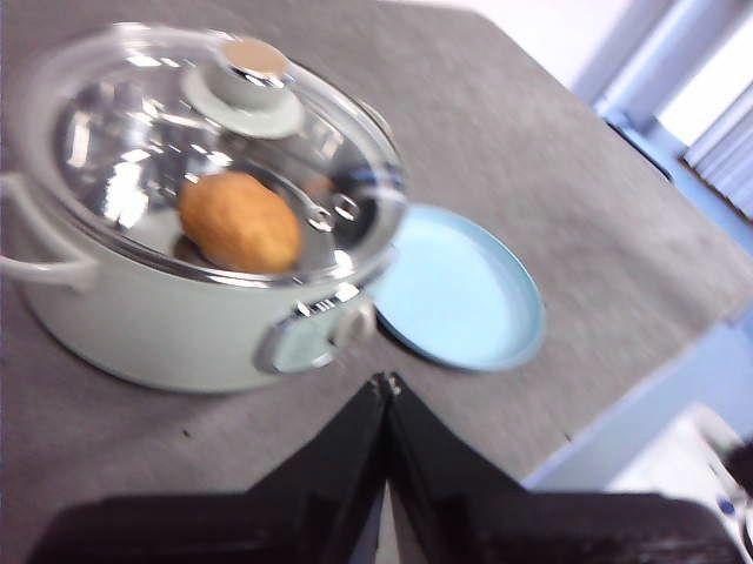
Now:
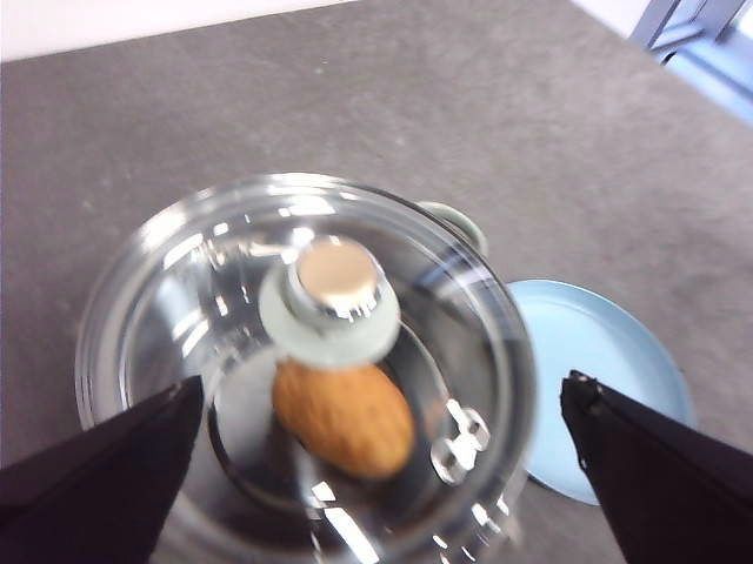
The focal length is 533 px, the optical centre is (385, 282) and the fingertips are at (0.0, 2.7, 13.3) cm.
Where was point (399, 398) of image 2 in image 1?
[291, 216]
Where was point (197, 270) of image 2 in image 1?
[140, 73]
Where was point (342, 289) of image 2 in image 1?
[256, 69]
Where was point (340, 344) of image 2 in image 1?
[247, 119]
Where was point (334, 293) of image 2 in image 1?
[250, 69]
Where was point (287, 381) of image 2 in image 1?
[196, 188]
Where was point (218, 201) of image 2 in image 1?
[172, 32]
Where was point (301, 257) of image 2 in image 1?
[228, 43]
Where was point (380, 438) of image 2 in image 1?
[269, 236]
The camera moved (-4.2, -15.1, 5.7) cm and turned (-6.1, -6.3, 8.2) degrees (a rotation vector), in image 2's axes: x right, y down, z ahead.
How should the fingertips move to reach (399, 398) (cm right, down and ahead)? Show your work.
In image 1: (291, 216)
Lens distortion: small
Corrected for the turn = (291, 216) rotated by (6.1, 6.3, -8.2) degrees = (337, 169)
Disparity in y = 169 - 398 = -229 px
Pixels from centre = 169 - 282 = -113 px
Depth = (focal length × move down - pixels from centre × move ahead) / disparity = (533 × (-15.1) - (-113) × 5.7) / (-229) = (-8048.3 - (-644.1)) / (-229) = -7404.2 / (-229) = 32.3 cm
Right of the camera = (x - centre x) × depth / focal length = (399 - 385) × 32.3 / 533 = 0.8 cm
Down from the camera = (y - centre y) × depth / focal length = (398 - 282) × 32.3 / 533 = 7.0 cm
From the fingertips = (right, down, depth) - fingertips = (0.8, 7.0, 32.3) - (0.0, 2.7, 13.3) = (0.8, 4.3, 19.0) cm
Between the fingers? no
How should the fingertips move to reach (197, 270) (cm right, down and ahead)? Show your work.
In image 1: (140, 73)
Lens distortion: small
Corrected for the turn = (140, 73) rotated by (6.1, 6.3, -8.2) degrees = (168, 50)
Disparity in y = 50 - 270 = -220 px
Pixels from centre = 50 - 282 = -232 px
Depth = (focal length × move down - pixels from centre × move ahead) / disparity = (533 × (-15.1) - (-232) × 5.7) / (-220) = (-8048.3 - (-1322.4)) / (-220) = -6725.9 / (-220) = 30.6 cm
Right of the camera = (x - centre x) × depth / focal length = (197 - 385) × 30.6 / 533 = -10.8 cm
Down from the camera = (y - centre y) × depth / focal length = (270 - 282) × 30.6 / 533 = -0.7 cm
From the fingertips = (right, down, depth) - fingertips = (-10.8, -0.7, 30.6) - (0.0, 2.7, 13.3) = (-10.8, -3.4, 17.3) cm
Between the fingers? no
